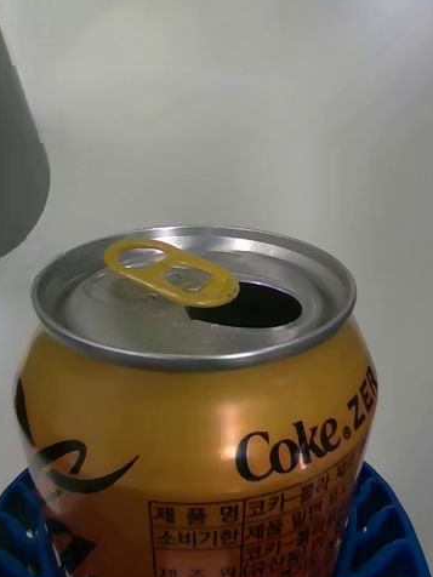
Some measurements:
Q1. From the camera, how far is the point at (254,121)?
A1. Approx. 43.6cm.

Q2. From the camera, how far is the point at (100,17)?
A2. Approx. 44.4cm.

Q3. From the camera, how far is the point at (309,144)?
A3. Approx. 43.6cm.

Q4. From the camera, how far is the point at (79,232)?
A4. Approx. 40.0cm.

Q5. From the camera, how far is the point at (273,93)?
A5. Approx. 44.3cm.

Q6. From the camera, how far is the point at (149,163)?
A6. Approx. 41.9cm.

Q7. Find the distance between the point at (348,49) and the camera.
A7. Approx. 46.0cm.

